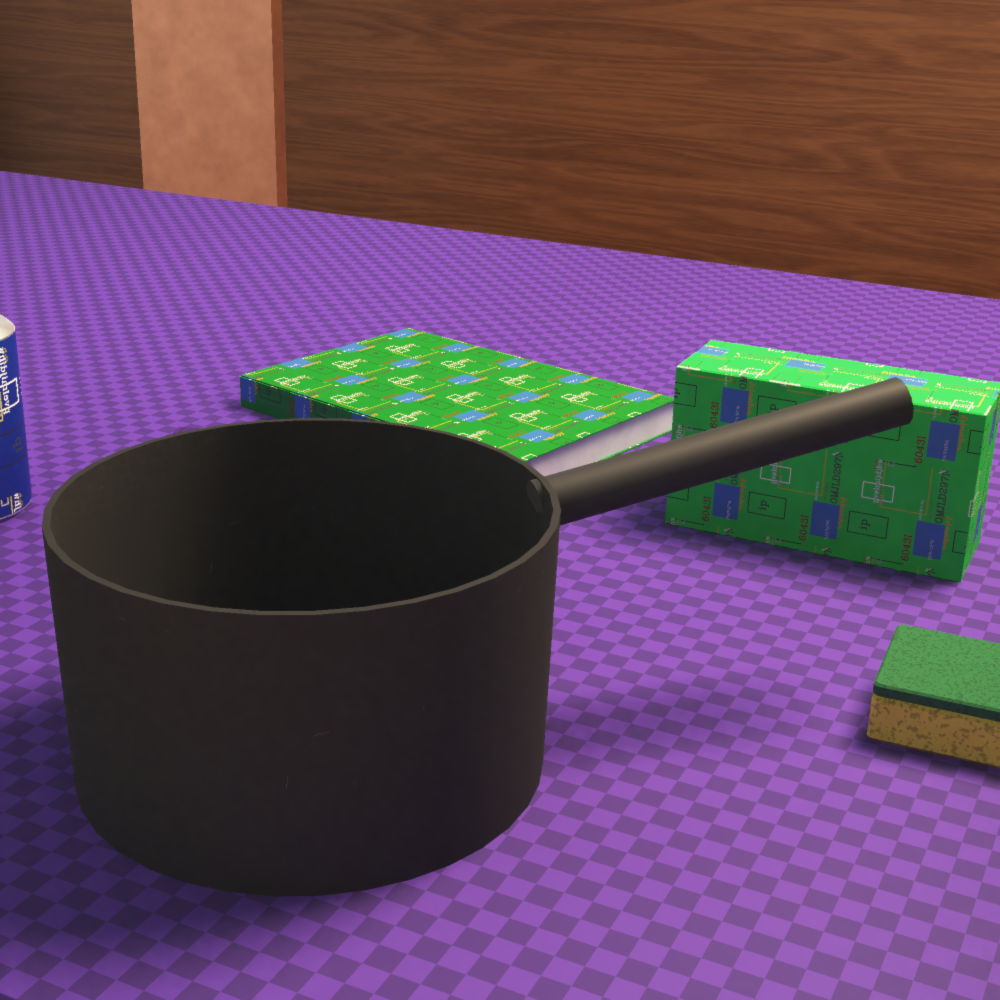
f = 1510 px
Input: How far do you reckon the pot @ [346, 694] is from the spot at [656, 512]?
Output: 16.0 in
Input: How far apart are the box @ [850, 486] and the spot at [597, 479] in real space, point to point?
Output: 9.8 in
Input: At what distance from the camera does the box @ [850, 486] appear?
Output: 32.2 in
